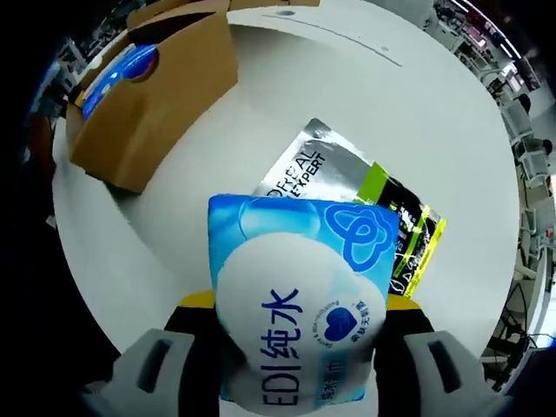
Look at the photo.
I'd like to know the distance between the point at column 421, row 282 and the point at column 358, row 156. [mm]
=> My estimate is 132 mm.
The point at column 395, row 182: less than 280 mm from camera? Reply YES or NO.
=> YES.
distance from camera to the point at column 397, row 172, in mm?
=> 145 mm from the camera.
